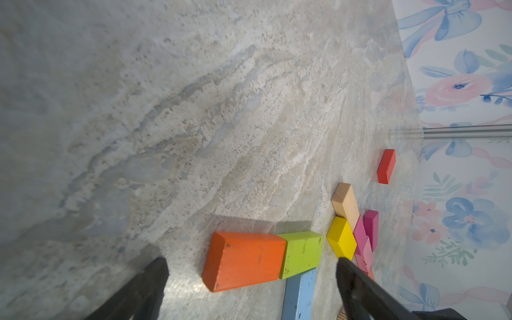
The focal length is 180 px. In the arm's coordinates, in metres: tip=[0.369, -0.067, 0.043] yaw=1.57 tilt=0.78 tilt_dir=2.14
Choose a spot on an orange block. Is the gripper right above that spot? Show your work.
Orange block: pixel (243, 260)
Going straight down, the gripper lands at: (235, 250)
Error right in the picture ~ 0.006 m
Error up in the picture ~ -0.008 m
Picture right, in the arm's axes = (cos(yaw), sin(yaw)) = (cos(1.57), sin(1.57)) = (0.001, 1.000)
Picture up, in the arm's axes = (-sin(yaw), cos(yaw)) = (-1.000, 0.001)
Move = error right * picture right + error up * picture up = 0.006 * (0.001, 1.000) + (-0.008) * (-1.000, 0.001) = (0.008, 0.006) m
New position = tip + move = (0.369, -0.067) + (0.008, 0.006) = (0.377, -0.061) m
Length of the move = sqrt(0.008**2 + 0.006**2) = 0.010 m
Lined up (within 0.02 m)? 0.010 < 0.02, so yes
